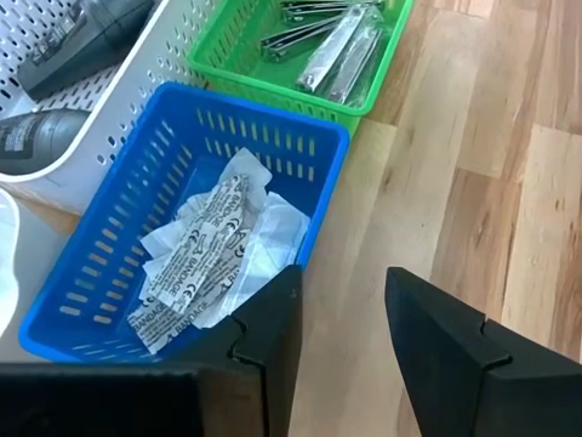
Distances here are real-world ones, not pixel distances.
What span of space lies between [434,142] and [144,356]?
22.2 centimetres

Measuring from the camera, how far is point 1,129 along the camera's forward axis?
252 millimetres

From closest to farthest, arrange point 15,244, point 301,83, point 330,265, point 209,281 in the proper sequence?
point 15,244 → point 209,281 → point 330,265 → point 301,83

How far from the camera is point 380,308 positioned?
0.225 m

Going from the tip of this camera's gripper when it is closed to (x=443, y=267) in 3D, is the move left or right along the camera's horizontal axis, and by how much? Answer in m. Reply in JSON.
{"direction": "right", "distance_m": 0.076}

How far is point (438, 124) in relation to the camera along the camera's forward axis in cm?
26.8

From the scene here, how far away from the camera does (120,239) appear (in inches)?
8.70

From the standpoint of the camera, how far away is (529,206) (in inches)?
9.44

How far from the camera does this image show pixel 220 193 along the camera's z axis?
24.1cm

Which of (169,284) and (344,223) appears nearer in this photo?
(169,284)

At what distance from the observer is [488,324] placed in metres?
0.069

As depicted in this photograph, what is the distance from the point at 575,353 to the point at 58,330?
0.885ft

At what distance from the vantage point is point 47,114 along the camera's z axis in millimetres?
240

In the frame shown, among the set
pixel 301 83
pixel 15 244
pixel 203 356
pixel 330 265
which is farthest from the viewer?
pixel 301 83

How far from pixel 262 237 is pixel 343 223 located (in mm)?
58

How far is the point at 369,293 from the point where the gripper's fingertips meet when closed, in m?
0.127

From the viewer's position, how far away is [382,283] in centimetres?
23.1

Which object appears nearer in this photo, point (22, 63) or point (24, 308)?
point (24, 308)

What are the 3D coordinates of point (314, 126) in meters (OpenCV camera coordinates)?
(0.013, -0.048, 0.208)

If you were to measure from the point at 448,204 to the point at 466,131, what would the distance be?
5.8 cm

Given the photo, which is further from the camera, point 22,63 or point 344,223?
point 22,63

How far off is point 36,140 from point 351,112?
0.181 m

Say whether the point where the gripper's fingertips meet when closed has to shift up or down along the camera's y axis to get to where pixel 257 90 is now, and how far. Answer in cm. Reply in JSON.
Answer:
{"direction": "up", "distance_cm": 9.2}

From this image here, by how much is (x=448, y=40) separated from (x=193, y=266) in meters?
0.249

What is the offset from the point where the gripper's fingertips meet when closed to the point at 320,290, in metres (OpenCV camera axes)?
(0.002, 0.023, 0.124)

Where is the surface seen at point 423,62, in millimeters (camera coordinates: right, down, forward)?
(99, -116, 289)

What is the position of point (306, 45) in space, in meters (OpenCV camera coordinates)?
(0.012, -0.128, 0.291)
